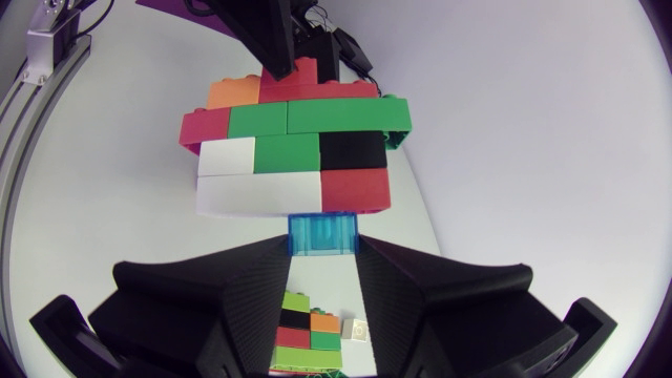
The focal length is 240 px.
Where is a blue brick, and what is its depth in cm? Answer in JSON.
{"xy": [324, 231], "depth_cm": 10.4}
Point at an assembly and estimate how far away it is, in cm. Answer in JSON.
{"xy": [294, 147], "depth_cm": 11.1}
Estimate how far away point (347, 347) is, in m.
0.275
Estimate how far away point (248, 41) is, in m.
0.102
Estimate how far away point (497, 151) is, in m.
0.555
